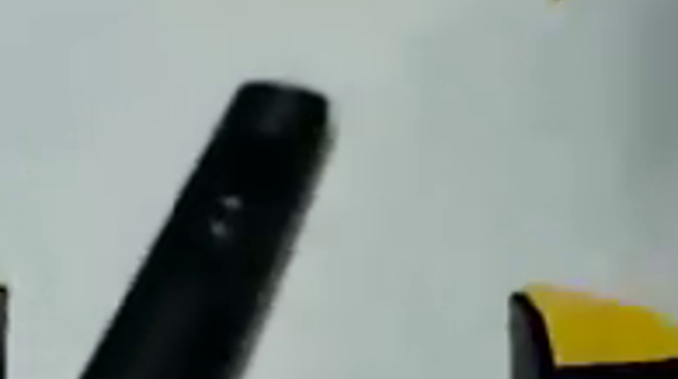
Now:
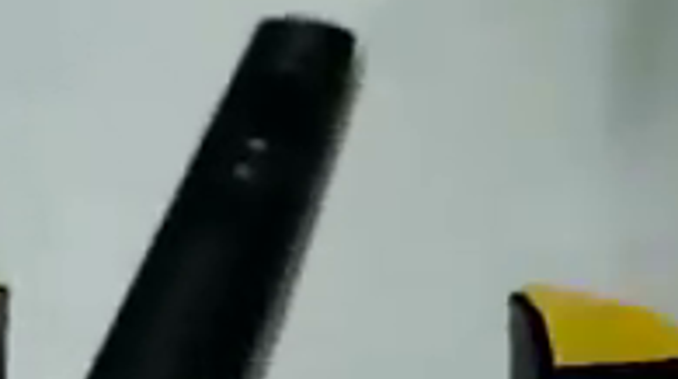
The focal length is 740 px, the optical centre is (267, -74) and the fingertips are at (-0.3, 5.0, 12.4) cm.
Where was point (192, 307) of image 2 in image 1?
[168, 349]
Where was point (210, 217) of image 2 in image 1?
[186, 268]
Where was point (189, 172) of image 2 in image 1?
[168, 222]
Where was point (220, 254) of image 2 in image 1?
[195, 301]
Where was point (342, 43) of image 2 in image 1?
[317, 110]
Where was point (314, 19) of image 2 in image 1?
[294, 85]
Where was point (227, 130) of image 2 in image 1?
[204, 188]
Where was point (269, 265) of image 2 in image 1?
[241, 308]
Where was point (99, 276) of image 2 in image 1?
[84, 312]
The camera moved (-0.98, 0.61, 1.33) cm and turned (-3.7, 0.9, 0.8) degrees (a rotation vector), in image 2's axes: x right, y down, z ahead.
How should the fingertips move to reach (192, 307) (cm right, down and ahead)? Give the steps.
In image 1: (168, 349)
Lens distortion: too large to triangulate
Estimated depth: about 17.4 cm
Right of the camera: about -1.9 cm
Down from the camera: about 9.9 cm
From the fingertips = (right, down, depth) - fingertips = (-1.9, 9.9, 17.4) - (-0.3, 5.0, 12.4) = (-1.6, 4.9, 5.0) cm
If I closed now, would that point be between the fingertips? no
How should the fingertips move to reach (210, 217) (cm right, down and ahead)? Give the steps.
In image 1: (186, 268)
Lens distortion: too large to triangulate
Estimated depth: about 19.9 cm
Right of the camera: about -1.6 cm
Down from the camera: about 8.3 cm
From the fingertips = (right, down, depth) - fingertips = (-1.6, 8.3, 19.9) - (-0.3, 5.0, 12.4) = (-1.3, 3.3, 7.5) cm
If I closed now, would that point be between the fingertips? no
